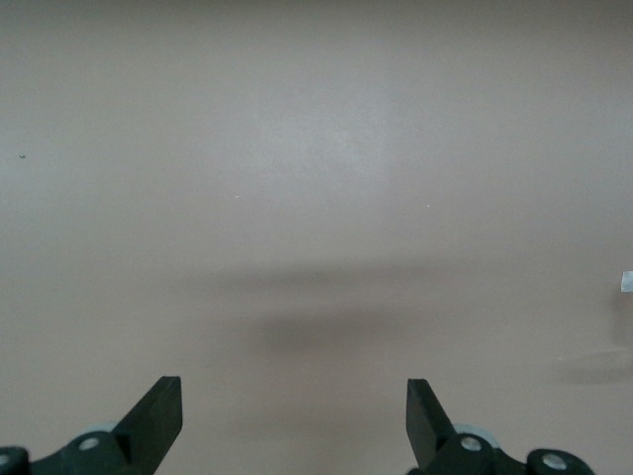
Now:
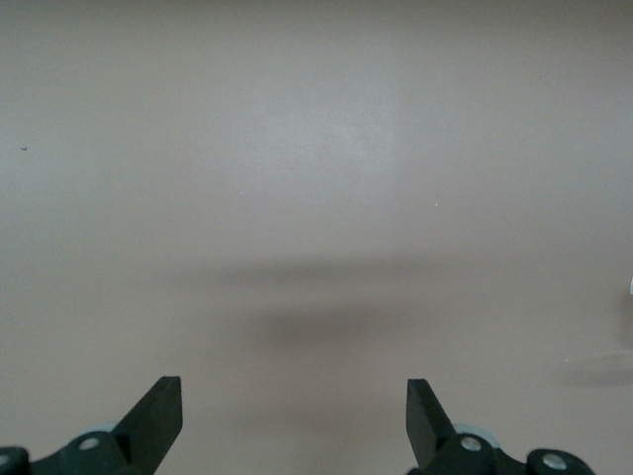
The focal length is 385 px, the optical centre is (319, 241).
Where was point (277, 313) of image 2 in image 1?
[273, 315]
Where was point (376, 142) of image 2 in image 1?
[367, 146]
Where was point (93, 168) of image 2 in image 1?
[90, 175]
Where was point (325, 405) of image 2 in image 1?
[322, 406]
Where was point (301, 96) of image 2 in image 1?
[293, 101]
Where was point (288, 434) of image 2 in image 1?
[285, 436]
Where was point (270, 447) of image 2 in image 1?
[268, 449]
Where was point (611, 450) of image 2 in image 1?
[606, 447]
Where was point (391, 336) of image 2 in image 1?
[385, 337]
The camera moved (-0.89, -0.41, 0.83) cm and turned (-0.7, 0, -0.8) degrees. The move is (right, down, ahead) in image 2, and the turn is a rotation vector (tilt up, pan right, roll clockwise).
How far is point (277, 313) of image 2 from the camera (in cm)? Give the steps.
In image 1: (273, 315)
Lens distortion: small
Without the rotation = (273, 315) rotated by (0.7, 0, 0.8) degrees = (272, 309)
Parallax in x = 272 - 277 = -5 px, too small to triangulate
Estimated depth ≈ 56.2 cm
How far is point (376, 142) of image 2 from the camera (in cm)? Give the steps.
In image 1: (367, 146)
Lens distortion: small
Without the rotation = (367, 146) rotated by (0.7, 0, 0.8) degrees = (369, 142)
Parallax in x = 369 - 376 = -7 px, too small to triangulate
Estimated depth ≈ 52.9 cm
